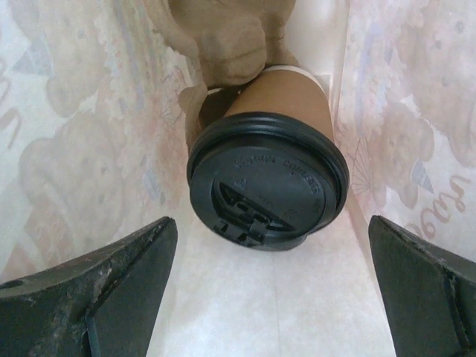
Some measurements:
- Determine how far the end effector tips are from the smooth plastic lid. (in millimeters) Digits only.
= 27
